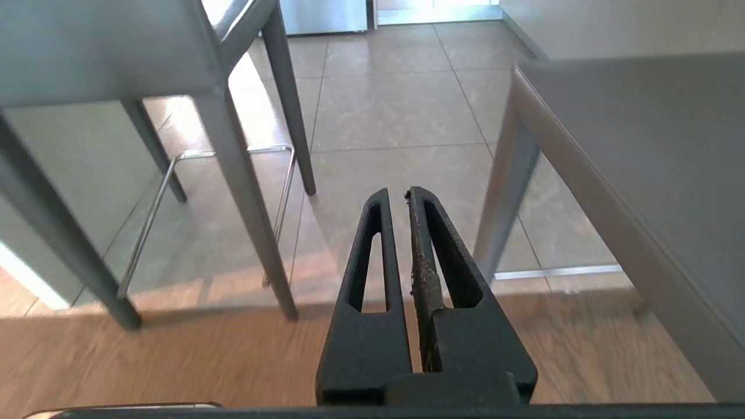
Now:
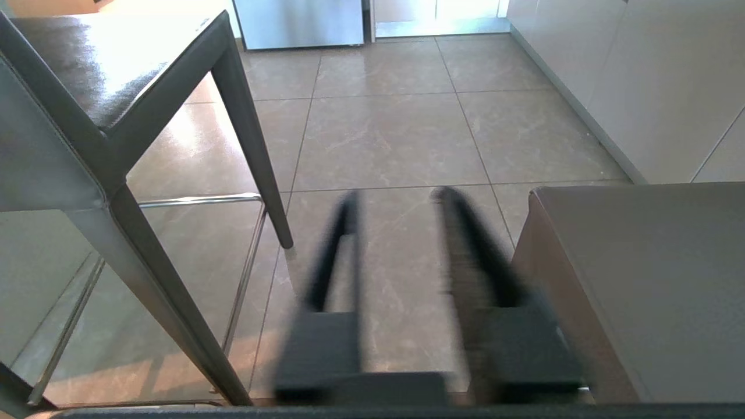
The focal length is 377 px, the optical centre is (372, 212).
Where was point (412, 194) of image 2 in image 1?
[417, 152]
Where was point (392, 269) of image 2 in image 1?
[403, 209]
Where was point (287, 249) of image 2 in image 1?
[311, 195]
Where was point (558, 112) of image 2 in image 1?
hidden
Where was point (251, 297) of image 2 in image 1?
[283, 232]
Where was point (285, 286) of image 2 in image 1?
[311, 223]
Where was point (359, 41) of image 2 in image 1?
[363, 27]
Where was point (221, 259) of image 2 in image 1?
hidden
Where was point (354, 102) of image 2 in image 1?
[361, 79]
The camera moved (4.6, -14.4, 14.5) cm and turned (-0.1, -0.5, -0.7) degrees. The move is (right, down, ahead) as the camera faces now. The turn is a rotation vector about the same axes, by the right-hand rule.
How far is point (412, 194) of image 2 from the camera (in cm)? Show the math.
Same point in image 1: (417, 152)
Lens distortion: small
With the camera's turn undone = (417, 152) rotated by (0.1, 0.5, 0.7) degrees = (421, 152)
Shift in y = 152 - 194 = -42 px
Pixels from centre = 152 - 212 = -60 px
Depth = (focal length × move down - pixels from centre × move ahead) / shift = (377 × (-14.4) - (-60) × 14.5) / (-42) = (-5428.8 - (-870)) / (-42) = -4558.8 / (-42) = 108.5 cm
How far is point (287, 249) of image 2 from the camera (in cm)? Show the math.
Same point in image 1: (311, 195)
Lens distortion: small
With the camera's turn undone = (311, 195) rotated by (0.1, 0.5, 0.7) degrees = (315, 194)
Shift in y = 194 - 249 = -55 px
Pixels from centre = 194 - 212 = -18 px
Depth = (focal length × move down - pixels from centre × move ahead) / shift = (377 × (-14.4) - (-18) × 14.5) / (-55) = (-5428.8 - (-261)) / (-55) = -5167.8 / (-55) = 94.0 cm
